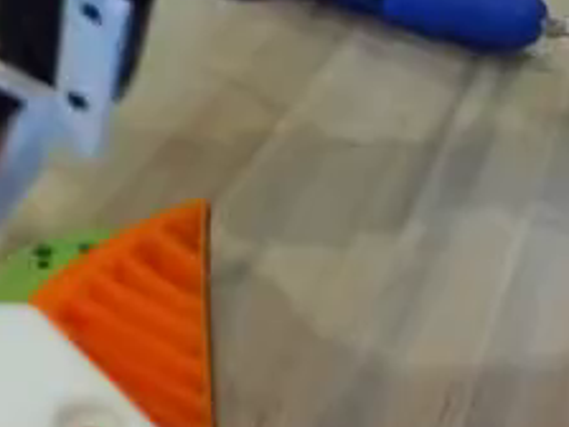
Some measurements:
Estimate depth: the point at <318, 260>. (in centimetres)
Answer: About 44.7 centimetres
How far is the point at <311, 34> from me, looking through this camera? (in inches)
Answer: About 24.7 inches
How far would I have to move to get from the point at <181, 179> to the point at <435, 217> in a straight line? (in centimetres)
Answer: About 13.3 centimetres
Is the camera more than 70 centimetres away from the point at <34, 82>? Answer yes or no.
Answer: No
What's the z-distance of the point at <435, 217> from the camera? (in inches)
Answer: About 19.1 inches
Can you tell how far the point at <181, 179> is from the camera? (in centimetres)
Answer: About 48.5 centimetres
